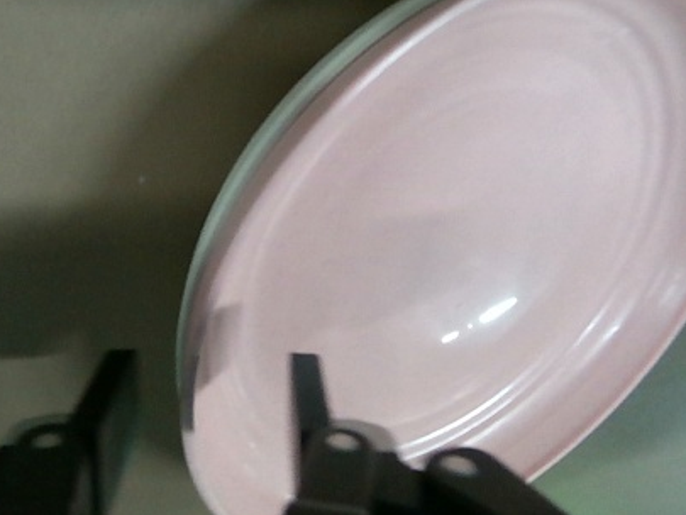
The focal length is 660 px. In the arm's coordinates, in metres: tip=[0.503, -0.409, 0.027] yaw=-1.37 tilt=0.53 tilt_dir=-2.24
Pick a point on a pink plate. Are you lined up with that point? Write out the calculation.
Pink plate: at (486, 212)
Going straight down, the gripper lands at: (203, 394)
Gap right in the image ≈ 0.093 m
Gap up in the image ≈ 0.026 m
Image right, in the arm's axes = (cos(yaw), sin(yaw)) = (cos(-1.37), sin(-1.37)) = (0.199, -0.980)
Image up, in the arm's axes = (-sin(yaw), cos(yaw)) = (0.980, 0.199)
Move = gap right * image right + gap up * image up = 0.093 * (0.199, -0.980) + 0.026 * (0.980, 0.199) = (0.044, -0.086) m
New position = tip + move = (0.503, -0.409) + (0.044, -0.086) = (0.547, -0.495) m
Distance to move = sqrt(0.044^2 + (-0.086)^2) = 0.097 m
Lined up (within 0.02 m)? 0.097 >= 0.02, so no
